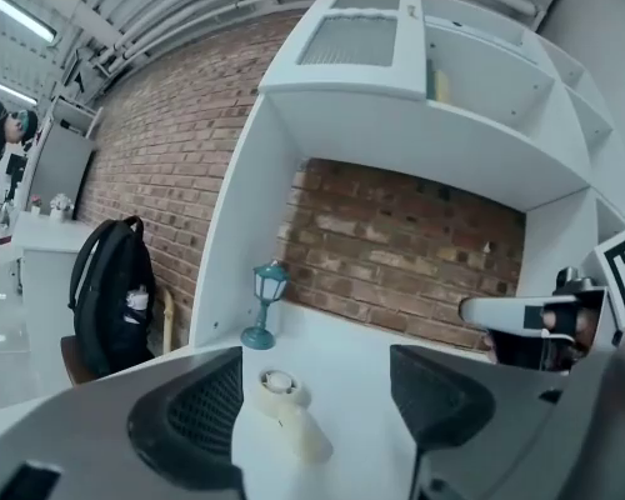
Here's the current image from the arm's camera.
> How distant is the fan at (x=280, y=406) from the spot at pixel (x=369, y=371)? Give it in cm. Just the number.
26.8
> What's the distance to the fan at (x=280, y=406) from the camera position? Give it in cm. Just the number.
19.8
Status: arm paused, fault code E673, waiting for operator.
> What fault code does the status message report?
The fault code is E673.
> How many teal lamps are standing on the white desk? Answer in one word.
One
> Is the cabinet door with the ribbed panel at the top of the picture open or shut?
The cabinet door is shut.
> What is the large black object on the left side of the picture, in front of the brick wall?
It is a black backpack.
